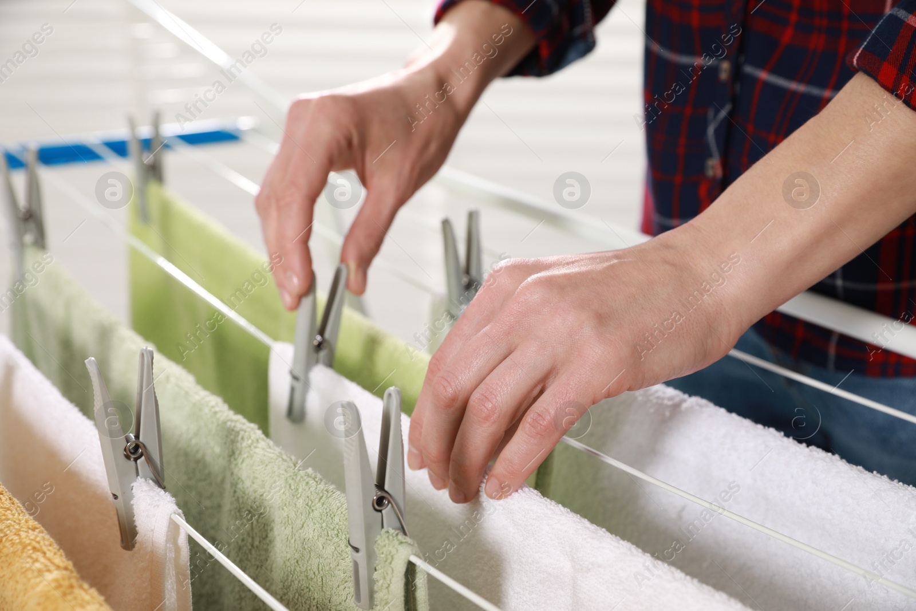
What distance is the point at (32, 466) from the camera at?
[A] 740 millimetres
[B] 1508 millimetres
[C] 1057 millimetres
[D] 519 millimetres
D

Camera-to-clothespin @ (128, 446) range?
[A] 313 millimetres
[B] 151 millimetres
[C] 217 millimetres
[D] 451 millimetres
D

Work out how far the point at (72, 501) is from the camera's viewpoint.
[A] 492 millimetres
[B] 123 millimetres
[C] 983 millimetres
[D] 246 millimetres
A

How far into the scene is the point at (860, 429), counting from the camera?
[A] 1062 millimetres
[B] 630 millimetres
B

